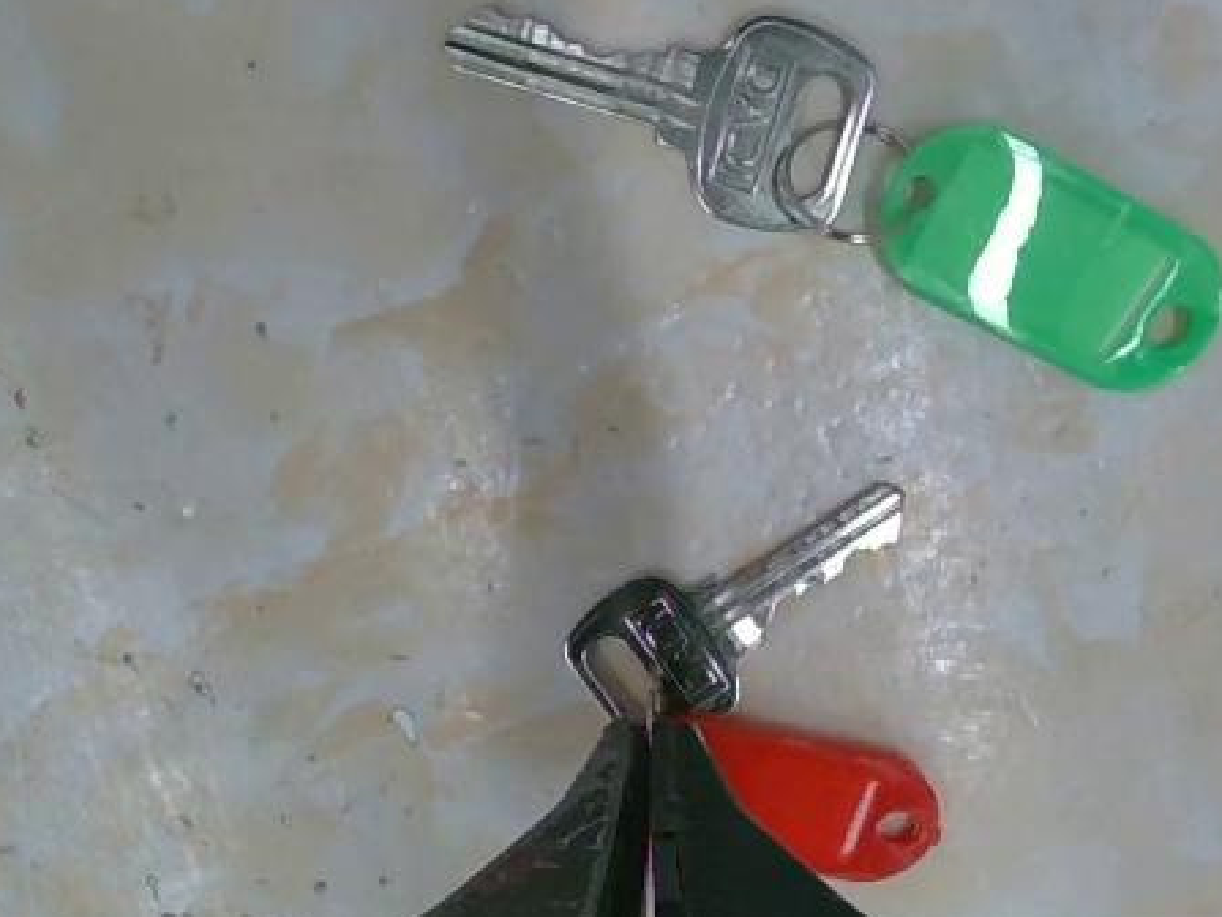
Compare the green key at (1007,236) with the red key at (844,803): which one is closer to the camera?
The green key.
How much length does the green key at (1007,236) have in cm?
4.8 cm.
